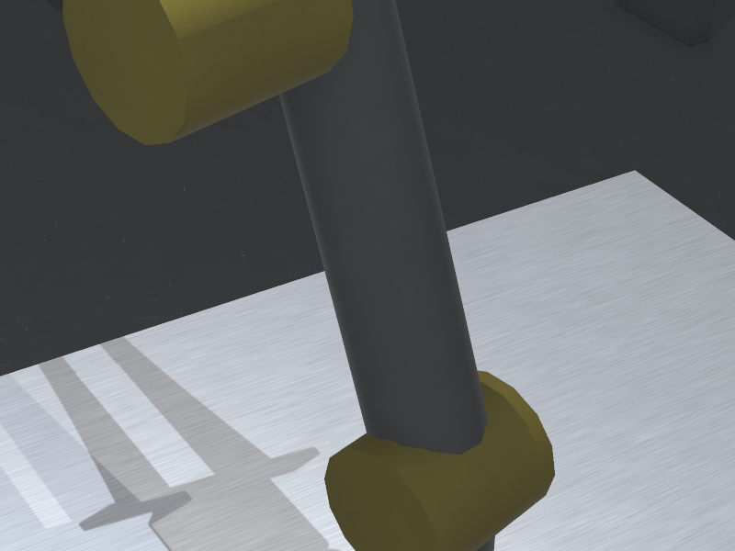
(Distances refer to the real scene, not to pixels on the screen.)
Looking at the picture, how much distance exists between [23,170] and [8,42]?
0.493 metres

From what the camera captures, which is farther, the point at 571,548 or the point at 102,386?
the point at 102,386

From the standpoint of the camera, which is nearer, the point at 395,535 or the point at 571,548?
the point at 395,535

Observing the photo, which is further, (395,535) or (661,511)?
(661,511)

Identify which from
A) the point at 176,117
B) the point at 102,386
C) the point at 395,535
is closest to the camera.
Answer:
the point at 176,117

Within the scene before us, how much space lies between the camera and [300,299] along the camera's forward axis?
90.2cm

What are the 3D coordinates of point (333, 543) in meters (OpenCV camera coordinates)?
(-0.018, 0.142, 0.726)

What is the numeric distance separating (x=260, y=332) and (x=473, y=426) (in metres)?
0.366

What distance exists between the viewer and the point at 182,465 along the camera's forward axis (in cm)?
77.4

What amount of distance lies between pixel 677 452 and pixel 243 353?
269mm

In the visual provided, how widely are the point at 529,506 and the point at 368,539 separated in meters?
0.067

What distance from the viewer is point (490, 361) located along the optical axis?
0.851 metres

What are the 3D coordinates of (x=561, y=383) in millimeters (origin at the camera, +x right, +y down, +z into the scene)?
(118, 66, 834)

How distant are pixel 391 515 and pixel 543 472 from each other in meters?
0.066

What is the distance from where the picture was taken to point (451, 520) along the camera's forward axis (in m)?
0.511

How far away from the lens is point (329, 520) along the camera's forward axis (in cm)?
74.0

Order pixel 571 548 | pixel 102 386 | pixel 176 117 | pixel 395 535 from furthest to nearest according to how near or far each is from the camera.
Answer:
1. pixel 102 386
2. pixel 571 548
3. pixel 395 535
4. pixel 176 117

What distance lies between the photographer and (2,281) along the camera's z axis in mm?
2017

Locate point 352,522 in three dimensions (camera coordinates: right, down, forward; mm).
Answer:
(-6, 99, 547)

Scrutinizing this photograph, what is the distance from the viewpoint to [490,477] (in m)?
0.525

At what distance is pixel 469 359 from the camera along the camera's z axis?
521 millimetres

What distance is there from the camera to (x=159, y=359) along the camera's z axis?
33.49 inches
